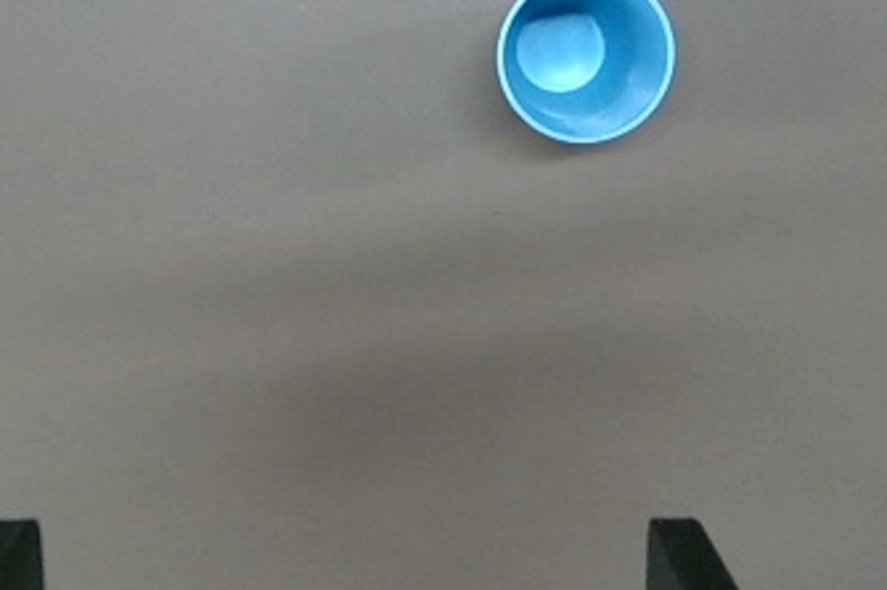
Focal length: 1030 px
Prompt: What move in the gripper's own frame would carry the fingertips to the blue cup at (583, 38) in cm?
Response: Right by 10.3 centimetres; up by 9.0 centimetres; forward by 41.2 centimetres.

